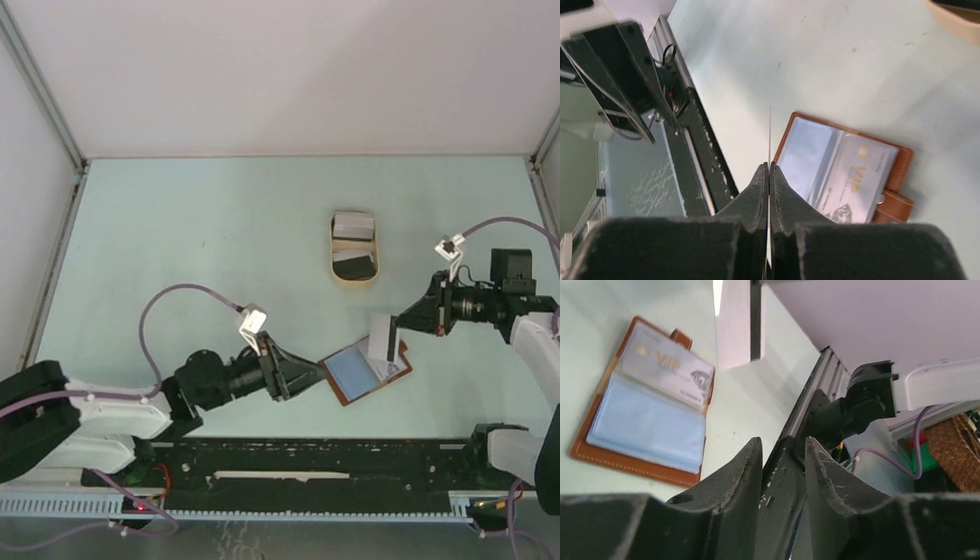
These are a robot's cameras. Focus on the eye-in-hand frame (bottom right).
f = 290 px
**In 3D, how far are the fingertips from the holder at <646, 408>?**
~164 millimetres

